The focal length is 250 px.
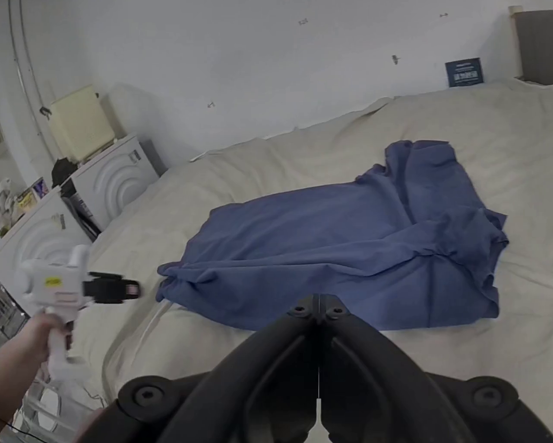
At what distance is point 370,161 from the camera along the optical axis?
0.52 metres

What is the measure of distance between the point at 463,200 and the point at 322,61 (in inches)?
36.66

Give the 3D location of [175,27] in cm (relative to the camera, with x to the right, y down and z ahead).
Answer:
(-61.1, -101.9, 99.6)

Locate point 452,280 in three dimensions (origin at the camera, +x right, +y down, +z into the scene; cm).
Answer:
(19.7, 7.5, 22.9)

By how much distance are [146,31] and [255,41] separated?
0.76m

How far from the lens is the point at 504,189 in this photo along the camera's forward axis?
0.28 m

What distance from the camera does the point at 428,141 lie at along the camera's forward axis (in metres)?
0.42

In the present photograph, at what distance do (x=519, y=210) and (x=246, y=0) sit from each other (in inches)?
50.43

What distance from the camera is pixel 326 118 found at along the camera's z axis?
108.9 centimetres

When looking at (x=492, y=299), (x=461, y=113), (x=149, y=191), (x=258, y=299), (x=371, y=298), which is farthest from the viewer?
(x=149, y=191)

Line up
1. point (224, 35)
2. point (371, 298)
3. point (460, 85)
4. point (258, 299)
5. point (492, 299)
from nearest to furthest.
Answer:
point (492, 299), point (371, 298), point (258, 299), point (460, 85), point (224, 35)

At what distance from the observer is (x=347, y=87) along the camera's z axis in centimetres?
96.0

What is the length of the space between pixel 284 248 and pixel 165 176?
119.6 centimetres

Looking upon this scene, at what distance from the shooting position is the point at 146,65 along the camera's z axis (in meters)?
1.21

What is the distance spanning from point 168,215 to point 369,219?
66.9 cm

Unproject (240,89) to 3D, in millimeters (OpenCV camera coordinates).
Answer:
(-205, -668, 1138)

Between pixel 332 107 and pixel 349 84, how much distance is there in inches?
5.34

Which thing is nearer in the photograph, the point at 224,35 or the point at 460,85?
the point at 460,85

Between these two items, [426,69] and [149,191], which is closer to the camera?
[426,69]

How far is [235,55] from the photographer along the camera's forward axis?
3.371 feet

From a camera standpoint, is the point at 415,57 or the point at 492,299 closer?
the point at 492,299

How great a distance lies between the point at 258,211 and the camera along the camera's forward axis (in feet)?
1.81

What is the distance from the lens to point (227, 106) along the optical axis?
122.4 cm
